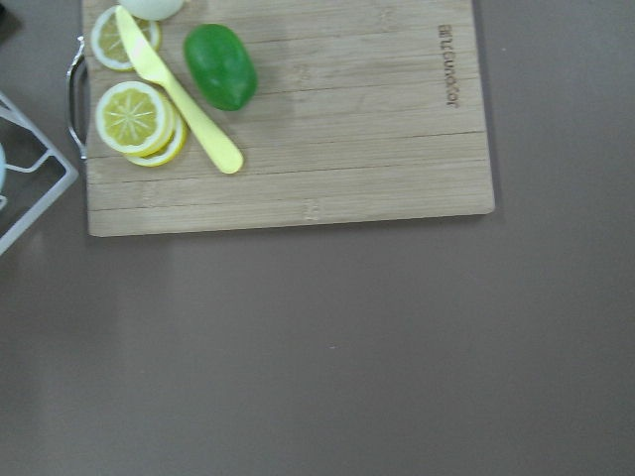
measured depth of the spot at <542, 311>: 14.5 in
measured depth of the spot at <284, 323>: 15.0 in
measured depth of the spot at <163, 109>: 14.5 in
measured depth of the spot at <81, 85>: 16.0 in
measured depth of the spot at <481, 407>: 14.4 in
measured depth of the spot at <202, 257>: 15.3 in
